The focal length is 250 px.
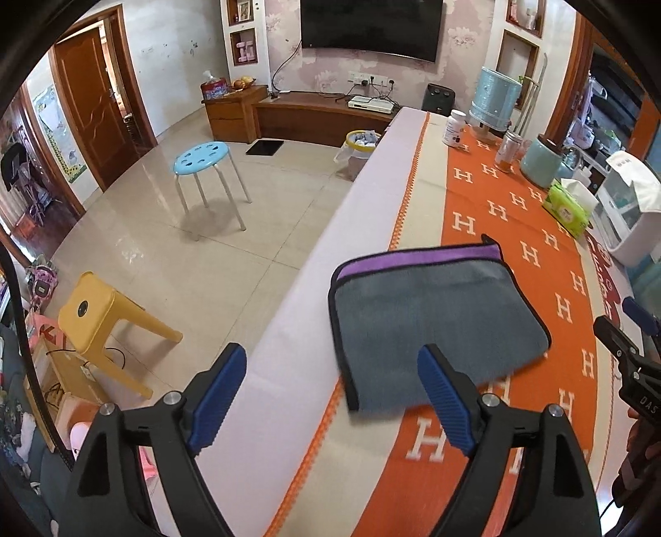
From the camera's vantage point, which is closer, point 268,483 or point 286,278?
point 268,483

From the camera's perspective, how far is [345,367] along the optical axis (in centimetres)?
24.6

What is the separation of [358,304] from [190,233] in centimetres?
145.8

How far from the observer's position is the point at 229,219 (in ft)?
4.763

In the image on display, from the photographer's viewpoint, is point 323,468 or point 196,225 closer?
point 323,468

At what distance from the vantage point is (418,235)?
0.372 metres

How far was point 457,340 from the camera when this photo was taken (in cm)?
26.6

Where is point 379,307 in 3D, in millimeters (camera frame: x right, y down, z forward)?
(59, 32, 295)

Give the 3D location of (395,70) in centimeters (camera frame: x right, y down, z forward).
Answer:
(53.0, -166.4, 146.1)

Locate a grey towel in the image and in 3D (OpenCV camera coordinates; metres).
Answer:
(430,318), at (0.121, 0.046, 0.284)

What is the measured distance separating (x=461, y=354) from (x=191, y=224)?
1.632 metres

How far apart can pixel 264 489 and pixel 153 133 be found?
3.532 m

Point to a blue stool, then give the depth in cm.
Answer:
(203, 155), 105.2 cm

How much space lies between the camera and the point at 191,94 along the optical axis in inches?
91.07

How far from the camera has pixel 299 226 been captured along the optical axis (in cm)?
141.0

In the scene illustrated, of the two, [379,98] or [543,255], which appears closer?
[543,255]

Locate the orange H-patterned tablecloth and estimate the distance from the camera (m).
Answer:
(533,256), 0.357 m

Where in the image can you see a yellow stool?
[89,314]

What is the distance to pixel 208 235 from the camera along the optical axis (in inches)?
54.35

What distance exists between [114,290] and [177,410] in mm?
961

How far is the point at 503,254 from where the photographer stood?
14.04 inches
